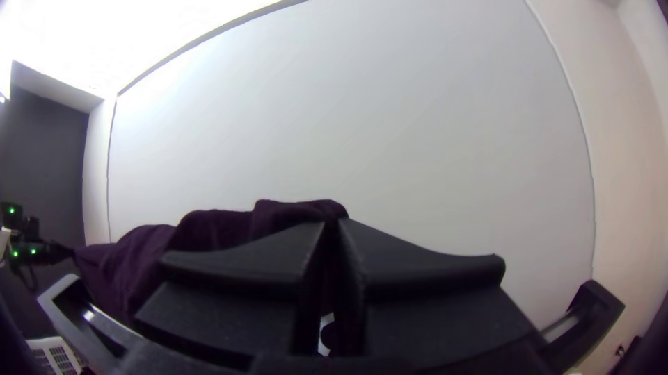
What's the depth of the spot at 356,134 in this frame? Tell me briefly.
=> Roughly 52.0 cm.
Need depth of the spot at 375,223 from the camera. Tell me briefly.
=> Close to 49.0 cm.
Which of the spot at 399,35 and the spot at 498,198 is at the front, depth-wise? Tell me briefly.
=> The spot at 498,198.
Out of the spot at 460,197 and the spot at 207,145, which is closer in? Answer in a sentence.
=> I'd say the spot at 460,197.
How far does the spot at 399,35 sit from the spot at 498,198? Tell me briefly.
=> Straight line: 46.2 cm.
